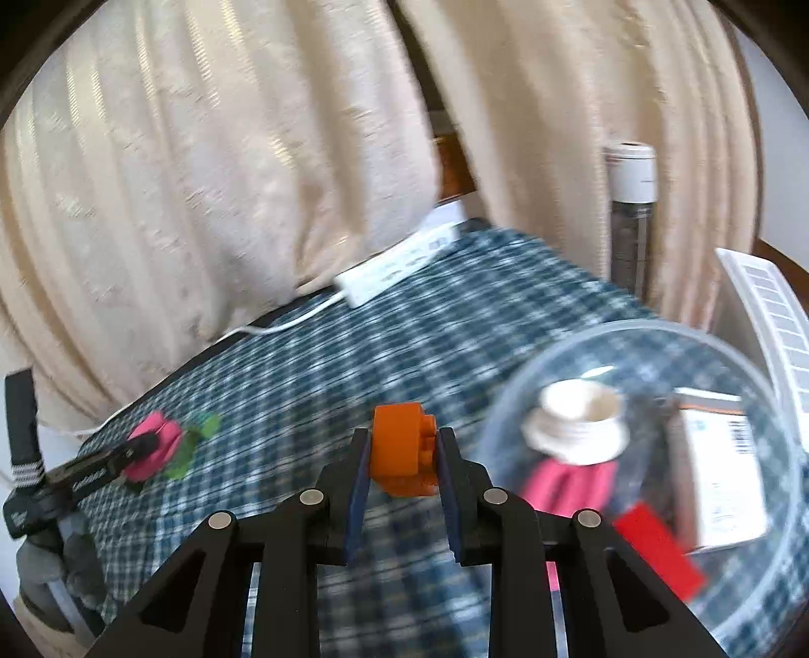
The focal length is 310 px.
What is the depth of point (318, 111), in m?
0.333
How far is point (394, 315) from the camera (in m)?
0.366
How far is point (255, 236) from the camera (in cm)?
36.3
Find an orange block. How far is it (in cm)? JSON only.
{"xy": [403, 435], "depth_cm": 11.7}
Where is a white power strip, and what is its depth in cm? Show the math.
Pixel: (372, 277)
Edge pixels: (391, 247), (407, 276)
Size in pixels = √((407 - 391)² + (276 - 247)²) = 33 px
Real size ≈ 4.6 cm
Depth = focal length × real size / size in pixels = 310 × 4.6 / 33 = 43.2 cm
